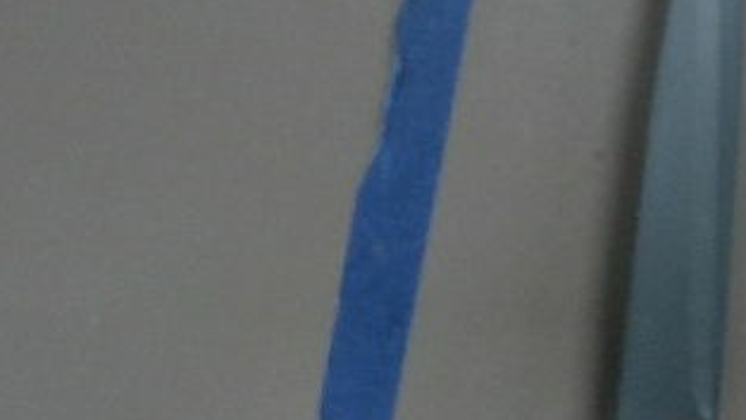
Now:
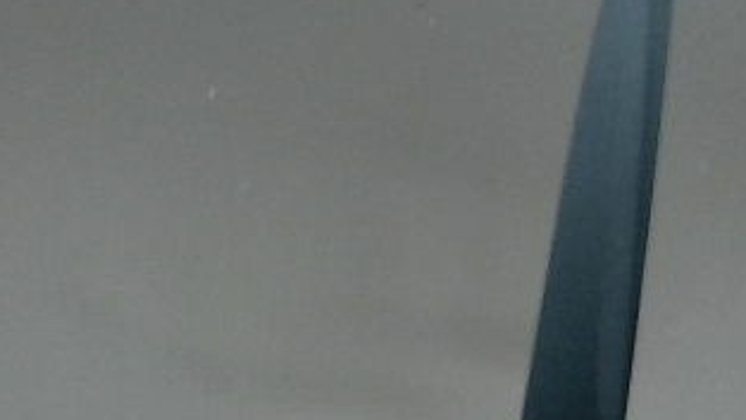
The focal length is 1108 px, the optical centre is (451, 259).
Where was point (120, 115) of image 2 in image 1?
out of view
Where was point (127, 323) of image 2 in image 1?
out of view
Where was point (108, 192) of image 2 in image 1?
out of view
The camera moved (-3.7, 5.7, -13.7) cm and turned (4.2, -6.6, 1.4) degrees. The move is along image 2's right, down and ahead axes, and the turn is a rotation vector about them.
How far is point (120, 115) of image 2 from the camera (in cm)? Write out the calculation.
Match in image 1: out of view, so can't triangulate
Depth ≈ 28.5 cm
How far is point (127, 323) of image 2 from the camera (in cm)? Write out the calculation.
Match in image 1: out of view, so can't triangulate
Depth ≈ 28.9 cm
